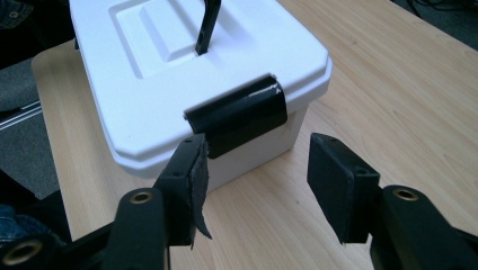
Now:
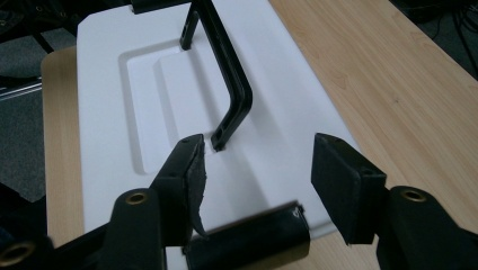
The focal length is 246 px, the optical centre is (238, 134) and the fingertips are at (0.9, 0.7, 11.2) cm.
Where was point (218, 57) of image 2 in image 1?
out of view
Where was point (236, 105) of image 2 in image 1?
[209, 5]
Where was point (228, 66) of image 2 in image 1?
out of view
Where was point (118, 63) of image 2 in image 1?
[109, 14]
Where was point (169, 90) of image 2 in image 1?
[156, 24]
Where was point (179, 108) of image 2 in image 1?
[167, 34]
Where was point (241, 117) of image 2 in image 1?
[215, 12]
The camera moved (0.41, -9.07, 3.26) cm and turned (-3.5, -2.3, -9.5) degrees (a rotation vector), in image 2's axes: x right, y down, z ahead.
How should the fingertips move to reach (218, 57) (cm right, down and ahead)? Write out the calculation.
Match in image 1: out of view, so can't triangulate
Estimated depth ≈ 15.0 cm
Right of the camera = (x - centre x) · depth / focal length = (218 - 238) · 15.0 / 246 = -1.2 cm
Down from the camera = (y - centre y) · depth / focal length = (57 - 134) · 15.0 / 246 = -4.7 cm
From the fingertips = (right, down, depth) - fingertips = (-1.2, -4.7, 15.0) - (0.9, 0.7, 11.2) = (-2.1, -5.4, 3.8) cm
Would the fingertips close on that exact spot? no
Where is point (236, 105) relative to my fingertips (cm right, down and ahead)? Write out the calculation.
Match in image 1: (209, 5)
Lens distortion: small
With the camera's turn undone = (209, 5) rotated by (3.5, 2.3, 9.5) degrees = (242, -17)
Parallax in y = -17 - 105 = -122 px
Pixels from centre = -17 - 134 = -151 px
Depth = (focal length · move down - pixels from centre · move ahead) / parallax = (246 · (-9.07) - (-151) · 3.26) / (-122) = (-2231.22 - (-492.26)) / (-122) = -1738.96 / (-122) = 14.3 cm
Right of the camera = (x - centre x) · depth / focal length = (236 - 238) · 14.3 / 246 = -0.1 cm
Down from the camera = (y - centre y) · depth / focal length = (105 - 134) · 14.3 / 246 = -1.7 cm
From the fingertips = (right, down, depth) - fingertips = (-0.1, -1.7, 14.3) - (0.9, 0.7, 11.2) = (-1.0, -2.4, 3.1) cm
Would the fingertips close on that exact spot? no
